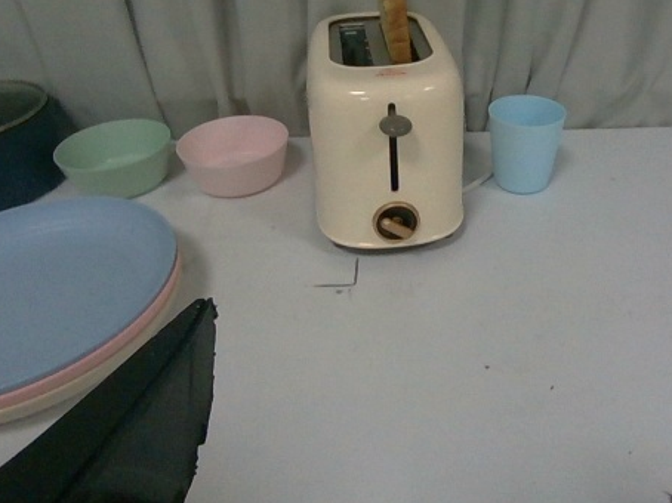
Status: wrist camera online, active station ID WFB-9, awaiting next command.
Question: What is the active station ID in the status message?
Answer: The active station ID is WFB-9.

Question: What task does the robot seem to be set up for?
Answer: It seems to be a kitchen task involving bread and an appliance, though the exact step isn't clear.

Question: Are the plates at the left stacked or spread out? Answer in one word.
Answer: Stacked

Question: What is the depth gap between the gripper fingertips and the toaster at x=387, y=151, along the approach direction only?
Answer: 336 mm

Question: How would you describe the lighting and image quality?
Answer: Dim, slightly soft and grainy

